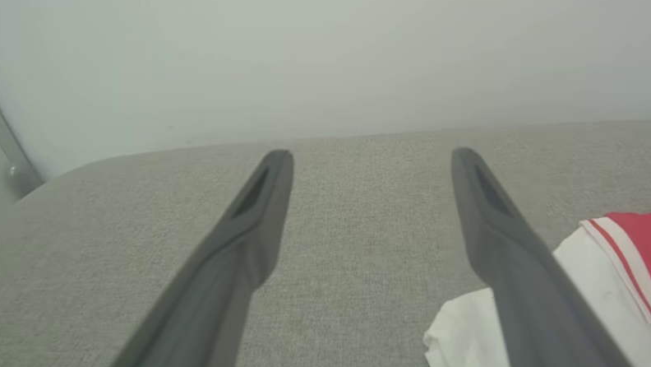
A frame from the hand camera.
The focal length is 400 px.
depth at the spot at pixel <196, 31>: 57.7 centimeters
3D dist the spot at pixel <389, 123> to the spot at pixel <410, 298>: 40.9 centimeters
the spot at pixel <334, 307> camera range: 24.4 centimeters
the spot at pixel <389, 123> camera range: 61.1 centimeters
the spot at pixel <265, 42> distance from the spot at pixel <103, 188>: 28.4 centimeters
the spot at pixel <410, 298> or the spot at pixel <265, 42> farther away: the spot at pixel <265, 42>
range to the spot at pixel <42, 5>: 59.1 centimeters
